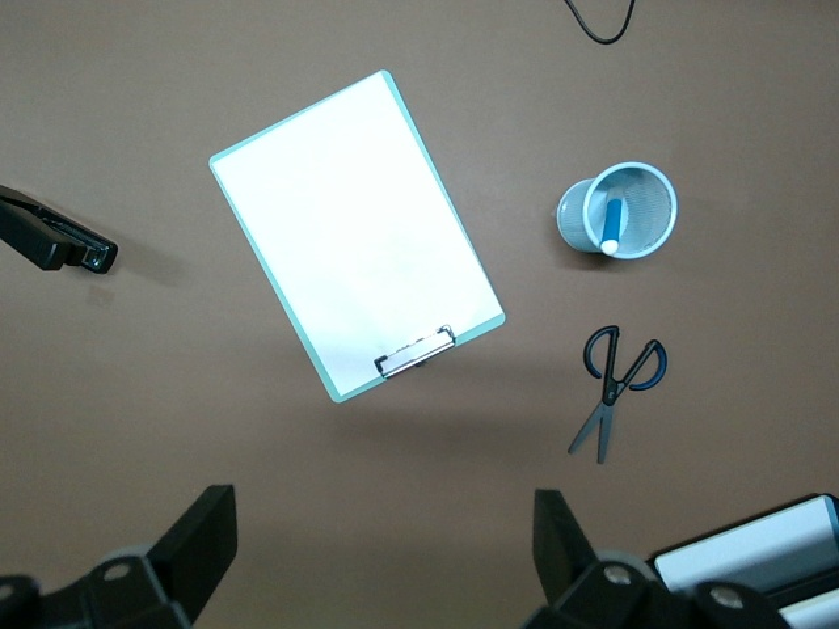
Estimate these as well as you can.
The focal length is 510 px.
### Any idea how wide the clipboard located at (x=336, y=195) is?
22.2 centimetres

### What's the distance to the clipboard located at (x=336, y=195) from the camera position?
56.2 centimetres

